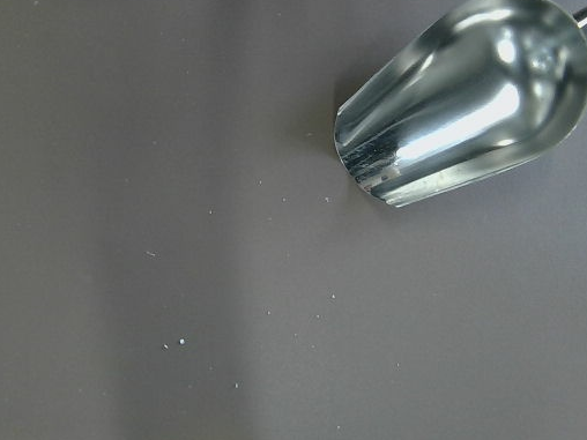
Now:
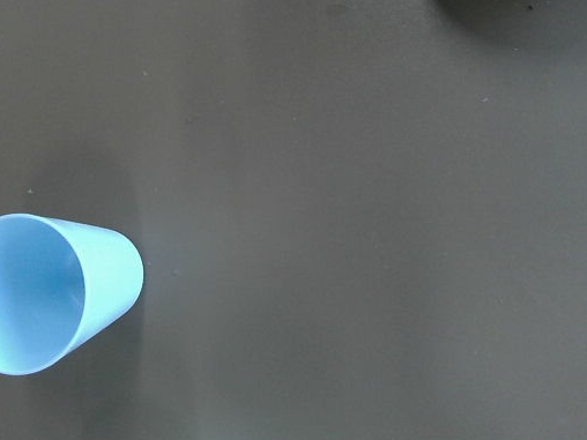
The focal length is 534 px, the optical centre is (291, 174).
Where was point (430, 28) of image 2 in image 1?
out of view
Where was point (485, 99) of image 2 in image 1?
[38, 2]
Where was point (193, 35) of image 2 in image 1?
out of view
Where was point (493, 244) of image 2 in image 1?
[40, 131]
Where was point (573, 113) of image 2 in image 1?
[110, 20]
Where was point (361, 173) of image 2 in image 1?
out of view
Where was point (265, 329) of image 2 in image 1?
out of view
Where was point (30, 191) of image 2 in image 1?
out of view
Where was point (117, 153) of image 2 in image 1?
out of view
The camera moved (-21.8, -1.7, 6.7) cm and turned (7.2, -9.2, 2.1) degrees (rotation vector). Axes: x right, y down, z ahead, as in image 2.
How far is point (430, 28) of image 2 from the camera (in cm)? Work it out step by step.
Match in image 1: out of view, so can't triangulate
Estimated depth ≈ 31.3 cm
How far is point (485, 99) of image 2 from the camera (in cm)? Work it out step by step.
Match in image 1: (38, 2)
Lens distortion: small
Corrected for the turn = (38, 2) rotated by (-7.2, 9.2, -2.1) degrees = (138, 88)
Disparity in x = 138 - 485 = -347 px
Pixels from centre = 138 - 291 = -153 px
Depth = (focal length × move right - pixels from centre × move ahead) / disparity = (534 × (-21.8) - (-153) × 6.7) / (-347) = (-11641.2 - (-1025.1)) / (-347) = -10616.1 / (-347) = 30.6 cm
